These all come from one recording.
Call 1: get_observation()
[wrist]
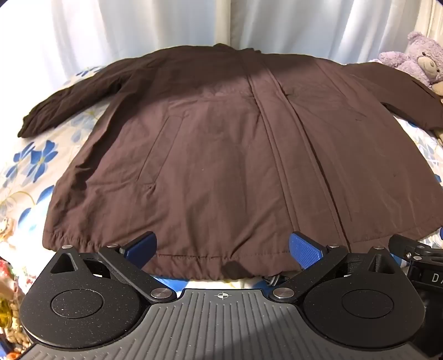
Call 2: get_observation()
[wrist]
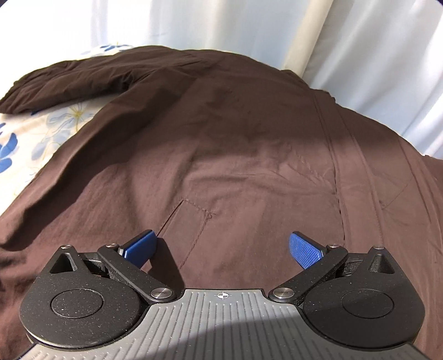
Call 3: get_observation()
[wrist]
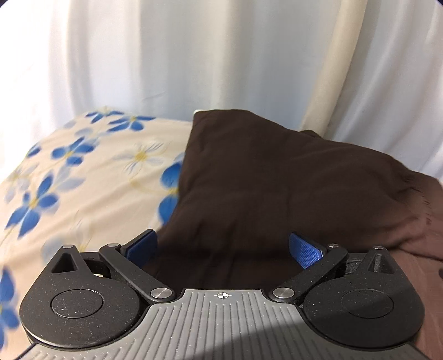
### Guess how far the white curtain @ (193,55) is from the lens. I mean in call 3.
Close to 373 mm.

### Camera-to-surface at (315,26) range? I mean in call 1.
I'd say 490 mm.

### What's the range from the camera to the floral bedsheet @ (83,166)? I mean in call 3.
Looks like 268 mm.

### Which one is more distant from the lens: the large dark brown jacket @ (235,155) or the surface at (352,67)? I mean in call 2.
The surface at (352,67) lies farther out.

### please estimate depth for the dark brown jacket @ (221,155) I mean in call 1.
Roughly 270 mm from the viewpoint.

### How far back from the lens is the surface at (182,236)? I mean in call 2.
140 mm.

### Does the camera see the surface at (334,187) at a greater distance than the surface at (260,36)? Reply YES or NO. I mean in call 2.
NO

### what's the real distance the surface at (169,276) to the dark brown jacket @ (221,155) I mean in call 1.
Straight line: 163 mm.

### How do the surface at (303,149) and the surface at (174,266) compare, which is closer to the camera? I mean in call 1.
The surface at (174,266) is nearer the lens.

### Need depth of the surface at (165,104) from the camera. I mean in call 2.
Around 219 mm.

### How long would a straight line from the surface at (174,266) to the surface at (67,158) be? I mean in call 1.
Roughly 294 mm.

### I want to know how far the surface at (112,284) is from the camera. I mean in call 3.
Looks like 59 mm.

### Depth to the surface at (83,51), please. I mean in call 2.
Roughly 368 mm from the viewpoint.

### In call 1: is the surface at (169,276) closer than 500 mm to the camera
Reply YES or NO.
YES

